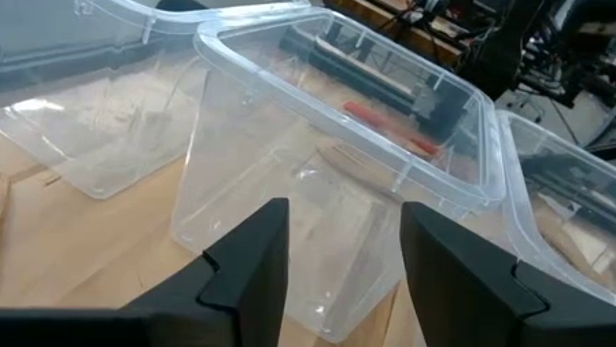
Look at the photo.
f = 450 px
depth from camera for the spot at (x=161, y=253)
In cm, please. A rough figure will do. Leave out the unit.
31
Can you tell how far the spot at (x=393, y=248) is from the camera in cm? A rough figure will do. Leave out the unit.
24
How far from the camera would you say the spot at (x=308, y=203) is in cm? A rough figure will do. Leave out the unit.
25
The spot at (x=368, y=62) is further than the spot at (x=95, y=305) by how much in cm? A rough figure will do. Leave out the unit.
17
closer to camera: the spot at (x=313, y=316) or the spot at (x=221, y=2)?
spot at (x=313, y=316)
